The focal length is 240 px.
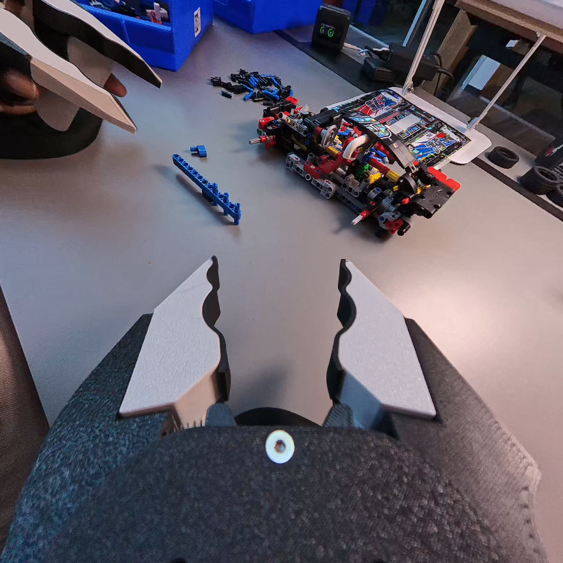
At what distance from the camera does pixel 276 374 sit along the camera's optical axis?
16.6 cm

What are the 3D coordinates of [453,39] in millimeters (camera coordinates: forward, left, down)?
(1804, -1312, -1847)

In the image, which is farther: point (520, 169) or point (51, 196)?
point (520, 169)

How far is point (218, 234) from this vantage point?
0.22 meters

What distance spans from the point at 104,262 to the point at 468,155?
528 mm

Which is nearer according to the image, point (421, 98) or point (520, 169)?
point (520, 169)

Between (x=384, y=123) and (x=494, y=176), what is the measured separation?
7.64 inches

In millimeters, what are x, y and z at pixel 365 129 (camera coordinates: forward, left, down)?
(234, -83, -150)

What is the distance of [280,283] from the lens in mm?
206

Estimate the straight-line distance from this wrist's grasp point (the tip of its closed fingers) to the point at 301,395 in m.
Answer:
0.09

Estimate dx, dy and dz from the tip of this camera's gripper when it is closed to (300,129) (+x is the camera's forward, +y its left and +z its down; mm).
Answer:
(124, -22, -163)

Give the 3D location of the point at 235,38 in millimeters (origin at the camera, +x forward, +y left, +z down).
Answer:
(486, 94, -500)

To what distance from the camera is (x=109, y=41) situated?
0.21 metres

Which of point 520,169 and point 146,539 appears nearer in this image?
point 146,539

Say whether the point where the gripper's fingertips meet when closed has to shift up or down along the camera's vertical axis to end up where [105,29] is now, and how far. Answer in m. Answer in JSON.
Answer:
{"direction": "up", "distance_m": 0.214}

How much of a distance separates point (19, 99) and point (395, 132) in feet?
1.49

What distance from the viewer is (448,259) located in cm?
25.9

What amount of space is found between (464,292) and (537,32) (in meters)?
0.33

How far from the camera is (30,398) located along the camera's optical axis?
0.448 feet

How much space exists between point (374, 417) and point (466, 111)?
3.62 metres

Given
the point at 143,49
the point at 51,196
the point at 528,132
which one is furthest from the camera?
the point at 528,132

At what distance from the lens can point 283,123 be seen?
0.29 m

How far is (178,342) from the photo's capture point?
78 millimetres

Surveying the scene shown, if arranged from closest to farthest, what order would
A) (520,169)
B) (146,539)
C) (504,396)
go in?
1. (146,539)
2. (504,396)
3. (520,169)

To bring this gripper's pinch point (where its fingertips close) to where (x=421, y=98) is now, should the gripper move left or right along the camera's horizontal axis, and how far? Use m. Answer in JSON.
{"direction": "right", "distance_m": 0.287}

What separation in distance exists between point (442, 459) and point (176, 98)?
0.44m

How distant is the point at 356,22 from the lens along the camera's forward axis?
3.67m
